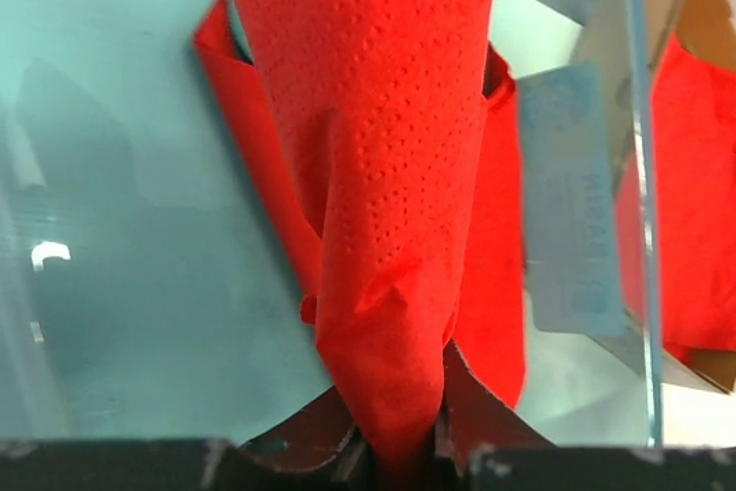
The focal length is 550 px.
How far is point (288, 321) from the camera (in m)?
0.218
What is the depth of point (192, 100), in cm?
18.9
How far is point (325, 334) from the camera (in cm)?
7.6
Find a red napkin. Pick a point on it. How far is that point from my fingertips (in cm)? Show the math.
Where the fingertips would meet: pixel (421, 341), depth ~ 14.9 cm
Red napkin: pixel (724, 123), depth ~ 40.0 cm
Forward = object depth - fingertip depth = 40.0 - 14.9 = 25.1 cm
Right of the fingertips ~ 21.6 cm
Down from the fingertips ~ -13.2 cm
Total distance = sqrt(forward**2 + right**2 + down**2) = sqrt(25.1**2 + 21.6**2 + (-13.2)**2) = 35.6 cm
